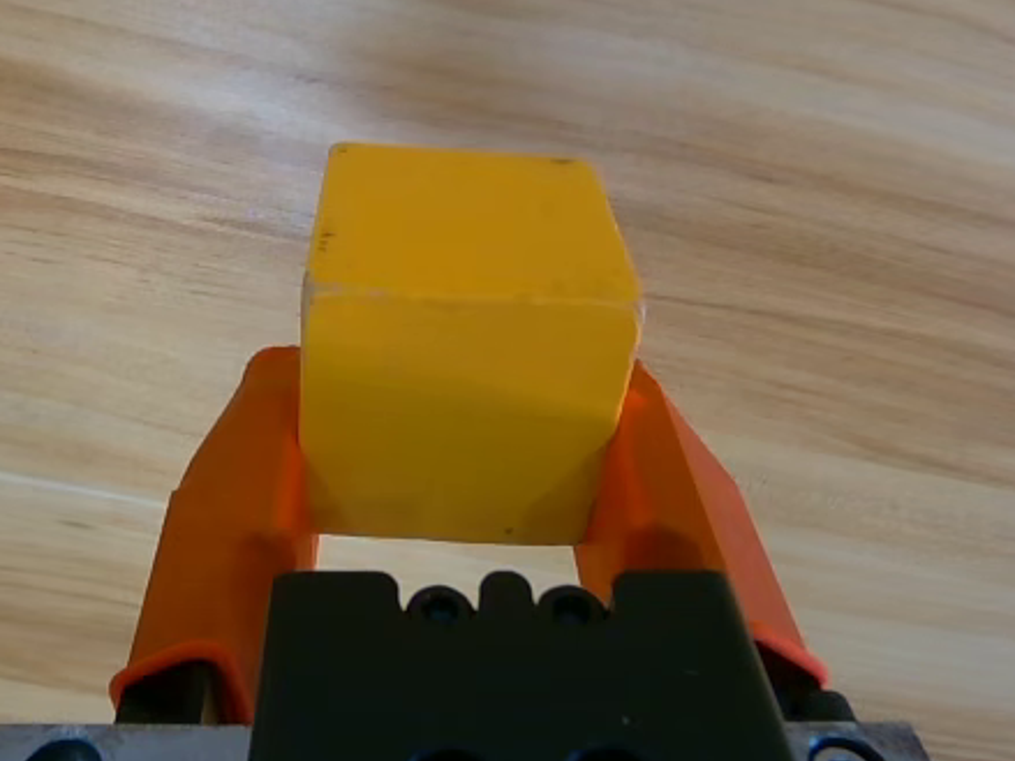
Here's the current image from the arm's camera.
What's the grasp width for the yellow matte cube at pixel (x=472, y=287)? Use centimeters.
roughly 4.1 centimeters
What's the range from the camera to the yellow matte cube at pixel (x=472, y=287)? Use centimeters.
Depth: 11.0 centimeters.
